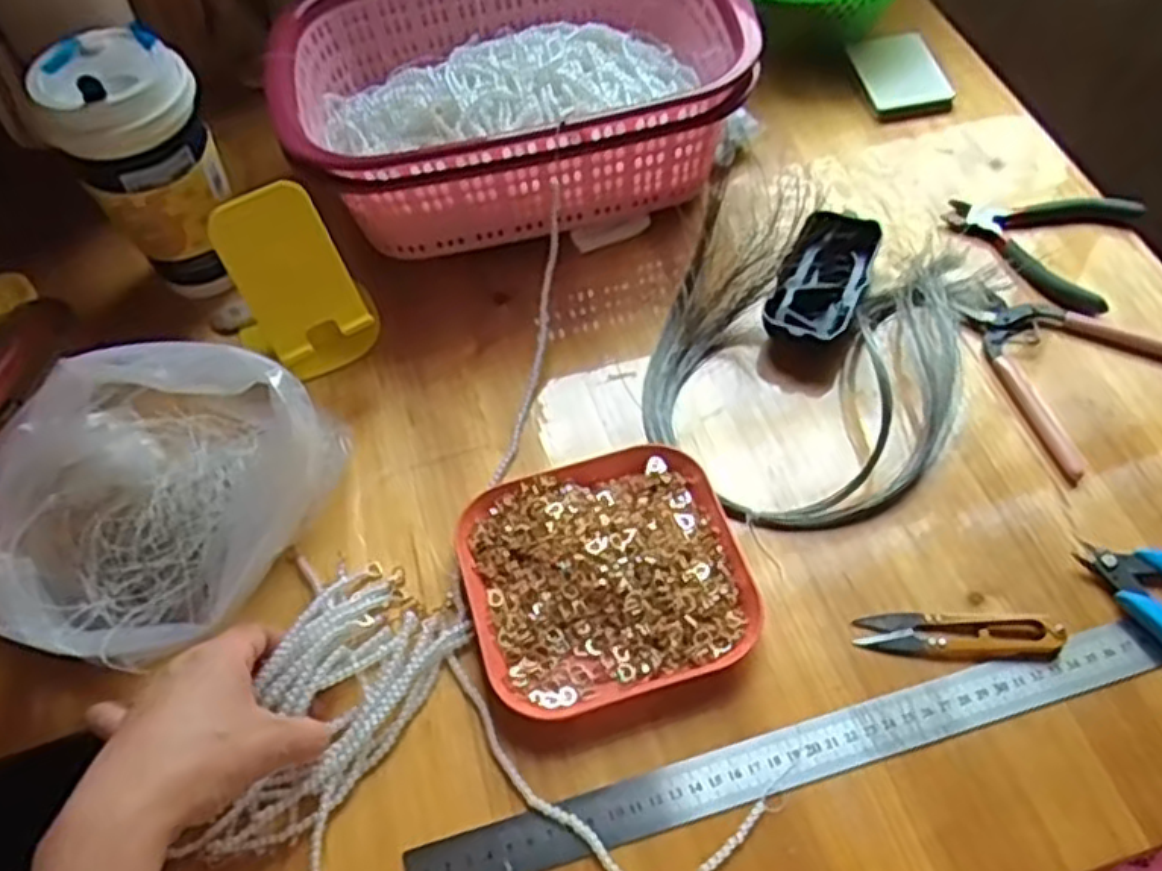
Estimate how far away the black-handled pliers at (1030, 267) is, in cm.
61.4
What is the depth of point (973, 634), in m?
0.47
